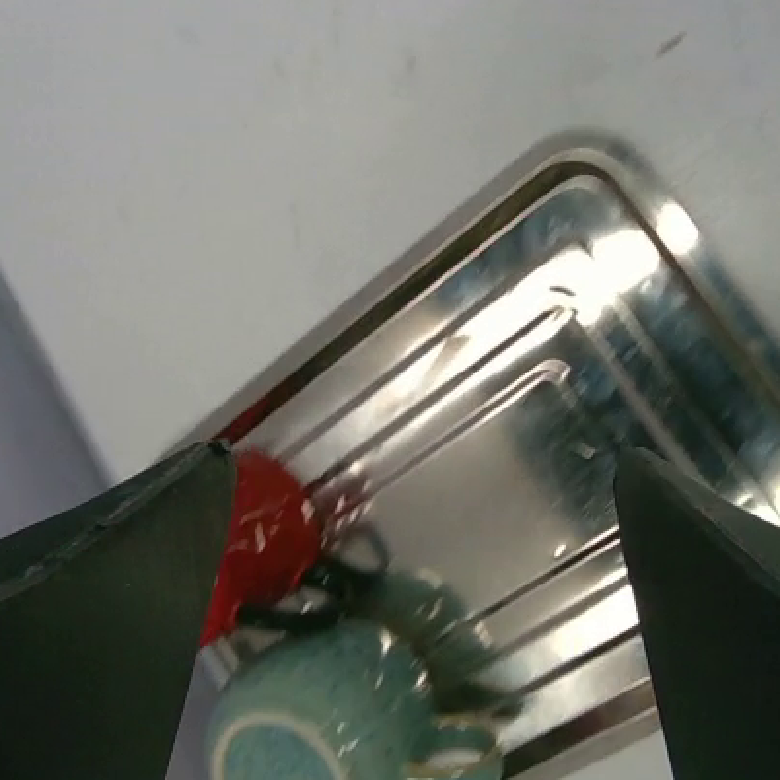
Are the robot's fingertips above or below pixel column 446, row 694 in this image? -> The robot's fingertips appear above pixel column 446, row 694 in the image.
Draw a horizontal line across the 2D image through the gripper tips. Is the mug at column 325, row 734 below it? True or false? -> True.
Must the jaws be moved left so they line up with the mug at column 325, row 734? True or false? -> true
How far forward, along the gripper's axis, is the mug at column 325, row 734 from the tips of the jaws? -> Around 0.7 cm to go.
